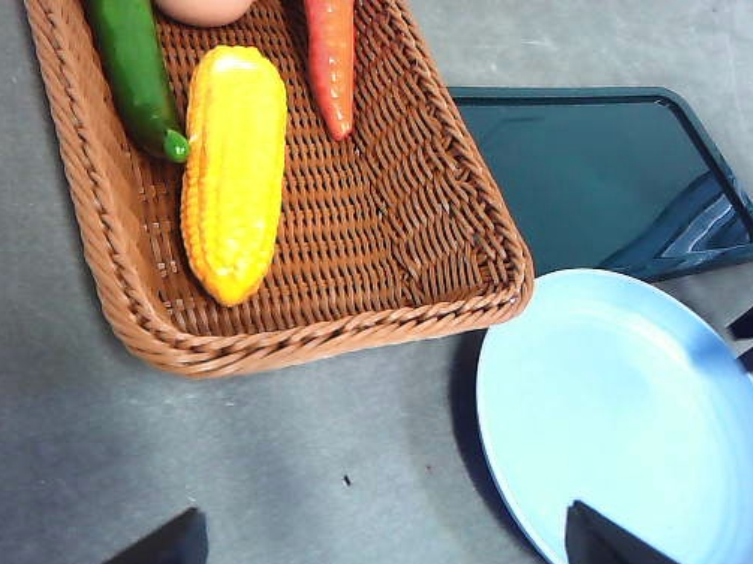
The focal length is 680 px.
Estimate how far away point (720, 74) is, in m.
0.634
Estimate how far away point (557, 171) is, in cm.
47.7
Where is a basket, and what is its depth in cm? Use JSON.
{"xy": [392, 241], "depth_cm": 37.8}
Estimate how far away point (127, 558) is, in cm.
10.0
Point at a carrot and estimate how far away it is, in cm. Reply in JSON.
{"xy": [330, 62], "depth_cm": 38.3}
